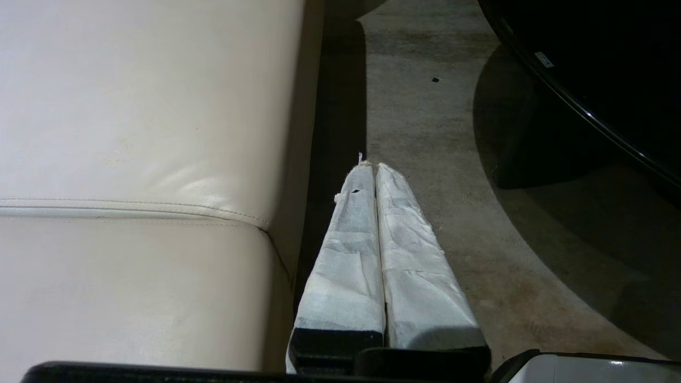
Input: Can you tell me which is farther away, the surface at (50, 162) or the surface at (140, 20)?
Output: surface at (140, 20)
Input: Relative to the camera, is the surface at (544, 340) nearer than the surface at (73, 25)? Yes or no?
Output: no
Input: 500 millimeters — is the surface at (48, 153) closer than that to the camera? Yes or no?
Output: yes
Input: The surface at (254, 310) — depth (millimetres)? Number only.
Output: 279
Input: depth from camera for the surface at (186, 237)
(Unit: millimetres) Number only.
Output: 303
